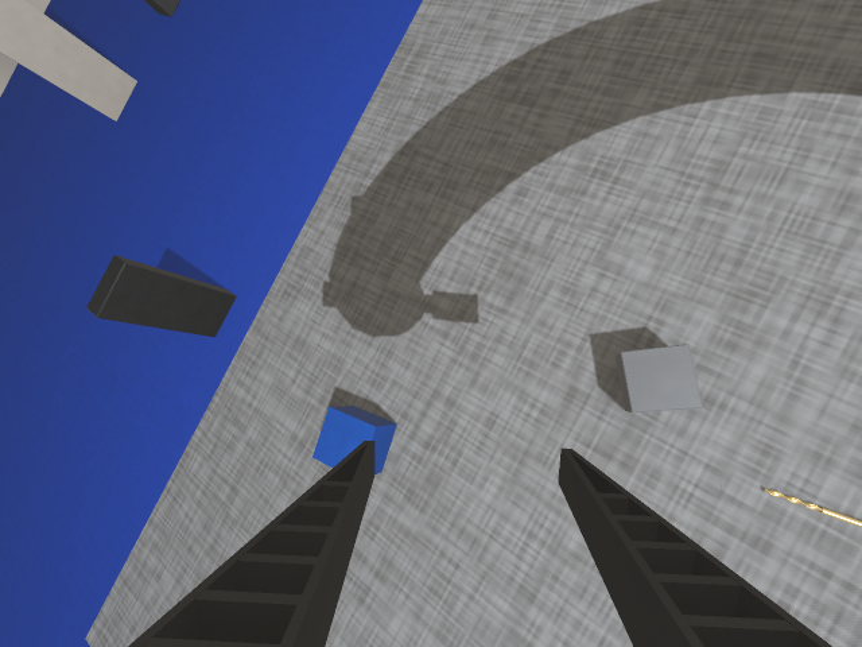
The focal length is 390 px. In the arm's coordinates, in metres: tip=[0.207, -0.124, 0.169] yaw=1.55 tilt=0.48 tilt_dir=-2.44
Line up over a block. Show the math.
Block: pixel (350, 433)
Going straight down, the gripper lands at: (533, 422)
Error right in the image ≈ -0.155 m
Error up in the image ≈ -0.015 m
Image right, in the arm's axes = (cos(yaw), sin(yaw)) = (cos(1.55), sin(1.55)) = (0.021, 1.000)
Image up, in the arm's axes = (-sin(yaw), cos(yaw)) = (-1.000, 0.021)
Move = error right · image right + error up · image up = -0.155 · (0.021, 1.000) + (-0.015) · (-1.000, 0.021) = (0.012, -0.155) m
Goal = tip + move = (0.207, -0.124) + (0.012, -0.155) = (0.219, -0.279) m
Distance to move = √(0.012² + (-0.155)²) = 0.155 m
Lined up before moving (within 0.02 m)? 0.155 ≥ 0.02, so no
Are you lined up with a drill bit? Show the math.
Drill bit: pixel (816, 508)
Going straight down, the gripper lands at: (533, 422)
Error right in the image ≈ 0.186 m
Error up in the image ≈ -0.044 m
Image right, in the arm's axes = (cos(yaw), sin(yaw)) = (cos(1.55), sin(1.55)) = (0.021, 1.000)
Image up, in the arm's axes = (-sin(yaw), cos(yaw)) = (-1.000, 0.021)
Move = error right · image right + error up · image up = 0.186 · (0.021, 1.000) + (-0.044) · (-1.000, 0.021) = (0.048, 0.185) m
Goal = tip + move = (0.207, -0.124) + (0.048, 0.185) = (0.255, 0.061) m
Distance to move = √(0.048² + 0.185²) = 0.191 m
Lined up (within 0.02 m)? 0.191 ≥ 0.02, so no
